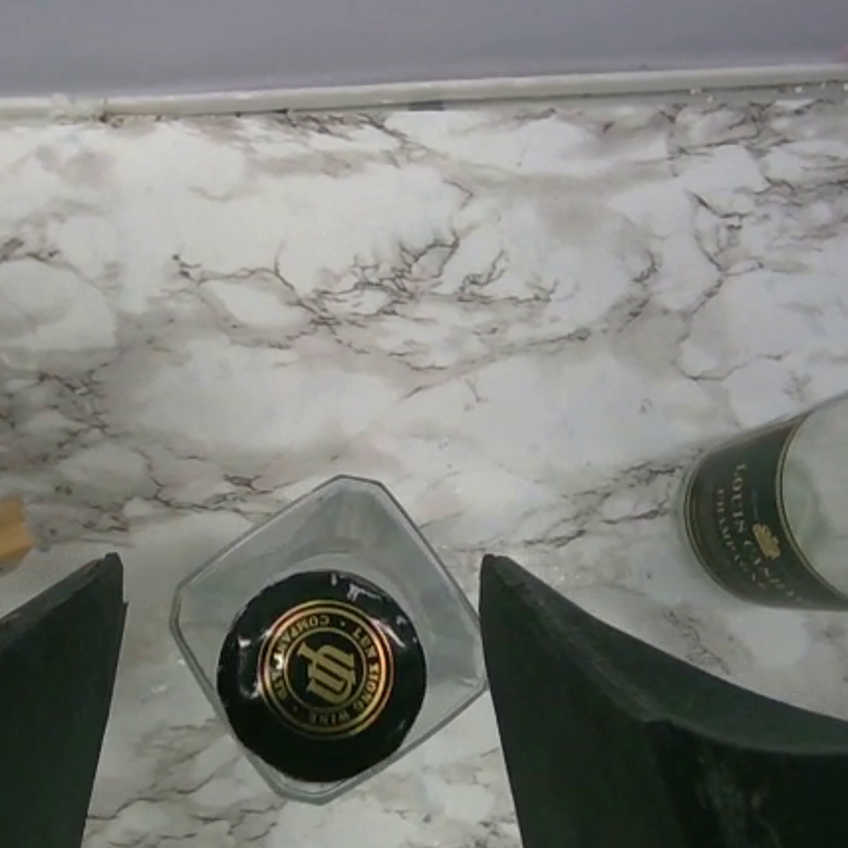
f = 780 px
**Question:** Distance, the bottle at (x=825, y=509) to the black cap at (x=320, y=662) in millimetres? Leave out the unit.
**Answer:** 233

**Question:** Give me the width of the black cap at (x=320, y=662), please. Report lengths in millimetres. Leave out the unit.
**Answer:** 28

**Question:** Depth reading at the bottle at (x=825, y=509) in millimetres? Leave out the unit.
**Answer:** 262

**Question:** What is the depth value of the black cap at (x=320, y=662) in millimetres? Leave out the unit.
**Answer:** 103

